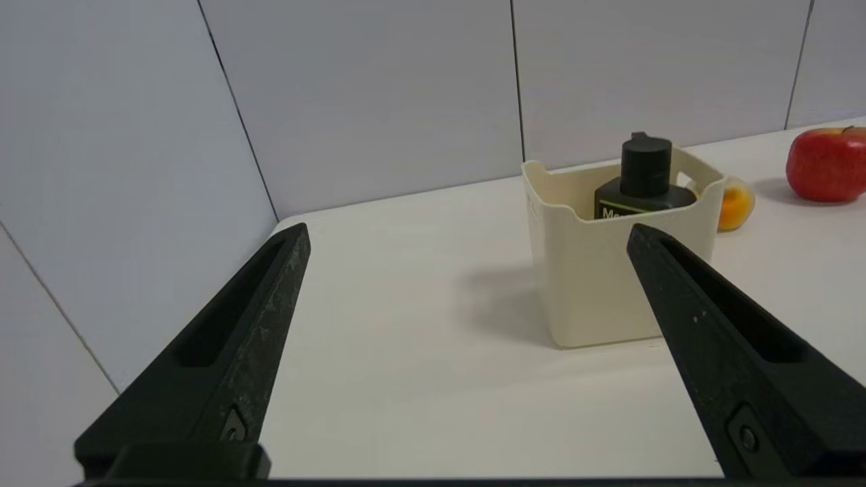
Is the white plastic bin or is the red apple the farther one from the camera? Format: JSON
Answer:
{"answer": "red apple"}
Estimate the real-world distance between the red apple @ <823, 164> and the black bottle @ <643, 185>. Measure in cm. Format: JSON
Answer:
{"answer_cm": 27.9}
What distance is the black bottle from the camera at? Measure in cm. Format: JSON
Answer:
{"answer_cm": 30.5}
